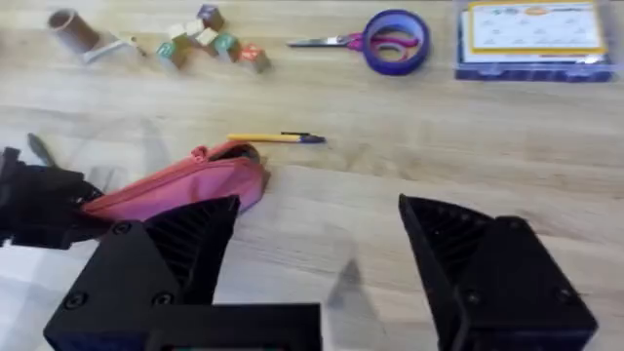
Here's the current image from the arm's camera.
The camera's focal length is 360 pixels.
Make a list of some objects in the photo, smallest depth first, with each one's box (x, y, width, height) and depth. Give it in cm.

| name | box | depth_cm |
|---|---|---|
| clear plastic box | [453, 0, 169, 82] | 43.8 |
| yellow pen | [227, 133, 99, 10] | 50.6 |
| purple tape roll | [363, 10, 67, 65] | 52.5 |
| small letter cube | [241, 44, 29, 29] | 55.0 |
| pink scissors | [287, 33, 131, 26] | 55.4 |
| small letter cube | [214, 33, 27, 29] | 57.2 |
| small letter cube | [196, 28, 22, 30] | 58.8 |
| small letter cube | [157, 43, 29, 26] | 59.0 |
| small letter cube | [185, 20, 21, 26] | 60.4 |
| small letter cube | [168, 24, 24, 26] | 60.7 |
| small letter cube | [197, 4, 27, 27] | 61.2 |
| brown cylinder | [48, 9, 51, 45] | 63.4 |

